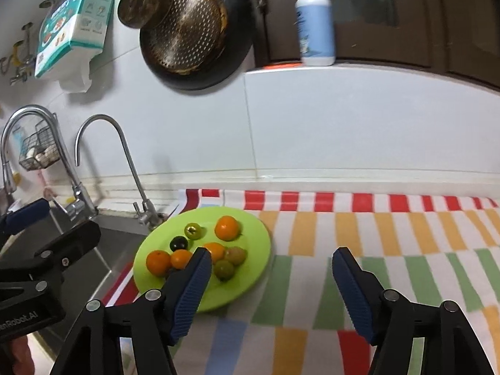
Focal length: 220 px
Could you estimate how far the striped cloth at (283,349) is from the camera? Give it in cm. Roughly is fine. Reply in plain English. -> The striped cloth at (283,349) has a depth from the camera of 19 cm.
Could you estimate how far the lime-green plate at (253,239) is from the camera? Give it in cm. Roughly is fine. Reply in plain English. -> The lime-green plate at (253,239) has a depth from the camera of 33 cm.
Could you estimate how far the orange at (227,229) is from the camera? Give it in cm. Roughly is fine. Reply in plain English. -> The orange at (227,229) has a depth from the camera of 33 cm.
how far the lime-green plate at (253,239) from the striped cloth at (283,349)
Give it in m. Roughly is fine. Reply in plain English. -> The 3D distance between the lime-green plate at (253,239) and the striped cloth at (283,349) comes to 0.17 m.
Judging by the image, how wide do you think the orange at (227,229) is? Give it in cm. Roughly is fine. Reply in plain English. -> The orange at (227,229) is approximately 4 cm in width.
